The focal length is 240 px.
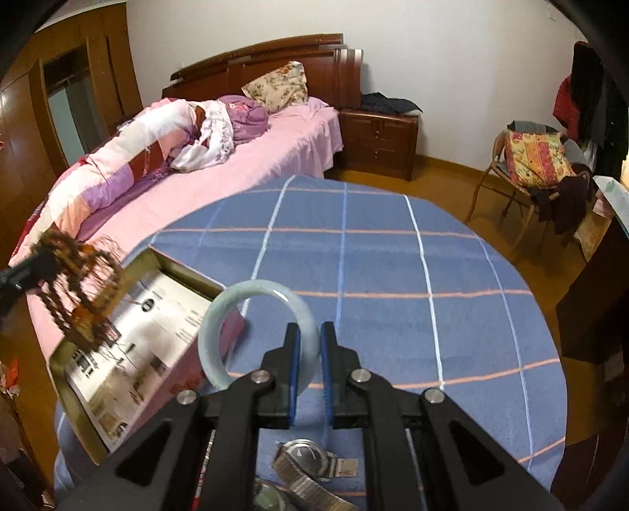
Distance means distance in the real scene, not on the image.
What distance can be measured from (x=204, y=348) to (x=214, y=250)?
0.184 metres

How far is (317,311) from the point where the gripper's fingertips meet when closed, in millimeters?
90

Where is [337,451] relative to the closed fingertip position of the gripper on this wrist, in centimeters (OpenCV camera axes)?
(2.1, 9.5, 0.7)

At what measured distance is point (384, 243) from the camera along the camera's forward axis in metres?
0.265

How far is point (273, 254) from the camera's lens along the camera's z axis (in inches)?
10.60

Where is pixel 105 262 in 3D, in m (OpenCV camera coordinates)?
(-0.151, -0.004, 0.134)

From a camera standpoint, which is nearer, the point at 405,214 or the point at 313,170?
the point at 405,214

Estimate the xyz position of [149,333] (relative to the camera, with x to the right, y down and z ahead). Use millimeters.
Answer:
(-165, 68, 207)

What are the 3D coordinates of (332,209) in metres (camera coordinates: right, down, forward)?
(0.034, -0.078, 0.311)

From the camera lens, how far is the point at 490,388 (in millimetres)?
142

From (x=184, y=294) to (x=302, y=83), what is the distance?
1669mm

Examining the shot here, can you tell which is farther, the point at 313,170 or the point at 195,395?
the point at 313,170

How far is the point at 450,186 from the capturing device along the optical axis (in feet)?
4.808

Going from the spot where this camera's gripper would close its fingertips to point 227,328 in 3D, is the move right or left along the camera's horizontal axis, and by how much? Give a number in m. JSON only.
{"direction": "left", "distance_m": 0.067}

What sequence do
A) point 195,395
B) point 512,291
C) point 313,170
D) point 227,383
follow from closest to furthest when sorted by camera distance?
1. point 195,395
2. point 227,383
3. point 512,291
4. point 313,170

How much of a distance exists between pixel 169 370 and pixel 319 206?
0.261 m

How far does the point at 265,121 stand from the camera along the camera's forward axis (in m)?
1.079

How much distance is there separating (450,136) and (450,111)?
0.213m

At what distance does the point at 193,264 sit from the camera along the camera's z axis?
27.2 centimetres

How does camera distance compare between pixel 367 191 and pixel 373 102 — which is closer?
pixel 367 191

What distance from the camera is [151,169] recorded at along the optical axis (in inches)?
30.28

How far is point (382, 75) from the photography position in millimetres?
1303

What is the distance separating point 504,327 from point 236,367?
257 mm

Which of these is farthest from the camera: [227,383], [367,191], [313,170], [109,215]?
[313,170]

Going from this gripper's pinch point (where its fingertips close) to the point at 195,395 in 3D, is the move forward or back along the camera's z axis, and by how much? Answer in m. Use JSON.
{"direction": "back", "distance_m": 0.064}

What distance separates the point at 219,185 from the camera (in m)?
0.724

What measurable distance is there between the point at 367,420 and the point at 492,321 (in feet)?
0.665
